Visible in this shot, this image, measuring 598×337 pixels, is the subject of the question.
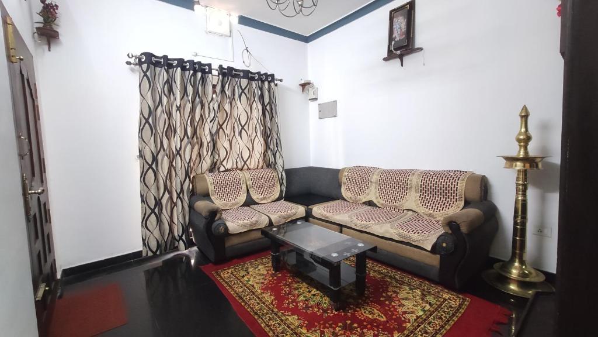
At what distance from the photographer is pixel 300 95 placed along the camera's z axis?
425 centimetres

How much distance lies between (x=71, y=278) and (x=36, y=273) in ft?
3.61

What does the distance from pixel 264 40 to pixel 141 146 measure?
7.04 feet

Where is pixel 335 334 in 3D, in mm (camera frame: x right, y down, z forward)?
(227, 1027, 1700)

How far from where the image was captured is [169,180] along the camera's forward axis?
3020mm

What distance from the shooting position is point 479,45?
2510 millimetres

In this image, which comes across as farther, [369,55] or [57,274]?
[369,55]

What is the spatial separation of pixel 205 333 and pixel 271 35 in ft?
11.8

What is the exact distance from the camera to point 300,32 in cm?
411

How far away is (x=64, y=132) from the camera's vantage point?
2.53m

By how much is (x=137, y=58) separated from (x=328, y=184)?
104 inches

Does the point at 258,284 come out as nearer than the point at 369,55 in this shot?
Yes

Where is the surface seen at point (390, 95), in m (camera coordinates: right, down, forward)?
(1.09, -0.87, 3.24)

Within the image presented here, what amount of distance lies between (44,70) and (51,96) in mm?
228

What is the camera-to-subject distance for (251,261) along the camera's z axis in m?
2.72

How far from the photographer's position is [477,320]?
1.79 meters

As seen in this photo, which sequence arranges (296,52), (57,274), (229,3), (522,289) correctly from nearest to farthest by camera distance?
(522,289)
(57,274)
(229,3)
(296,52)

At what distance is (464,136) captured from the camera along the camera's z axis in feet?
8.72

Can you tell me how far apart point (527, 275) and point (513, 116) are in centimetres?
130

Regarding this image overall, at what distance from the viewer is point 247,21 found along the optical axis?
141 inches

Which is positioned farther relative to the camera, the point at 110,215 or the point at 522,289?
the point at 110,215

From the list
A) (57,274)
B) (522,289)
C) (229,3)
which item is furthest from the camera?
(229,3)

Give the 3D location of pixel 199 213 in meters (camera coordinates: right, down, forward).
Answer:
(-1.02, 0.47, 2.82)
